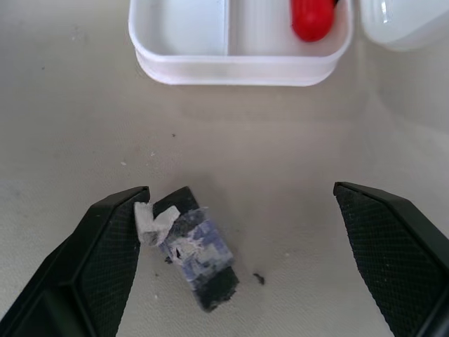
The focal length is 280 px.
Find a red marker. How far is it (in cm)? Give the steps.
Pixel: (312, 15)
Endpoints: (292, 21), (332, 21)
Apparent size = 332 - 292 = 40 px
Actual size ~ 1.6 cm
Distance = focal length * actual size / apparent size = 280 * 1.6 / 40 = 11.2 cm
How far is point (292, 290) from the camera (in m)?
0.099
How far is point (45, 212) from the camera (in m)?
0.106
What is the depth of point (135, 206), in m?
0.086
